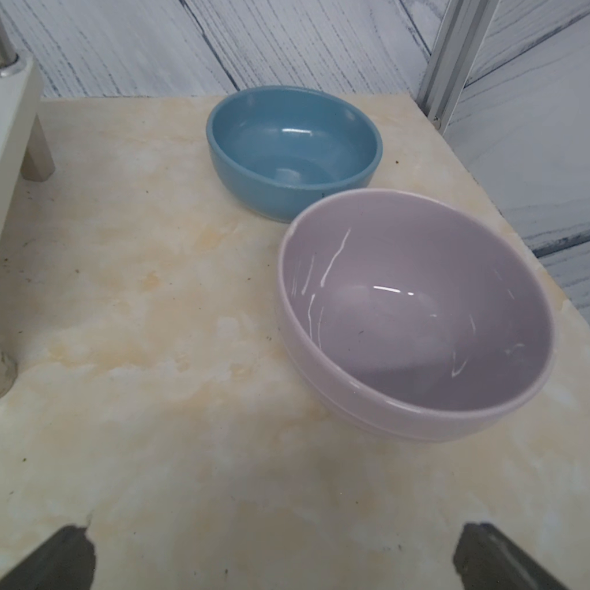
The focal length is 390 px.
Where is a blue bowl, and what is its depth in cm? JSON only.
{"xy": [297, 146], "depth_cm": 29.0}
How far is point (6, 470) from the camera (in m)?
0.16
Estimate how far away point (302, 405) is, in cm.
18.7
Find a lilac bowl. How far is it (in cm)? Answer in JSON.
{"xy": [416, 317], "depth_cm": 20.0}
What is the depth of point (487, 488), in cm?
17.3
